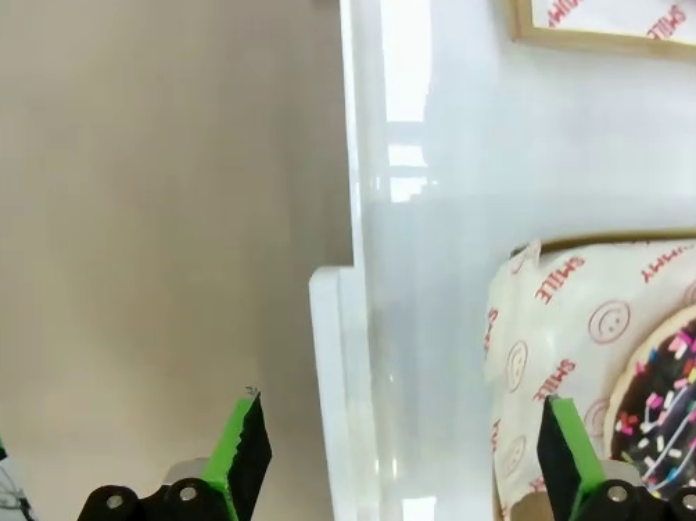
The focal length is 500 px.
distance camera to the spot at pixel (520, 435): 18.6 centimetres
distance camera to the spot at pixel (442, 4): 15.7 centimetres
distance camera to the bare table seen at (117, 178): 20.5 centimetres
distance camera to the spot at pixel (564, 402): 12.4 centimetres
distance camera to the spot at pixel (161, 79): 19.0 centimetres
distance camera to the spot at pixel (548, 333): 17.5 centimetres
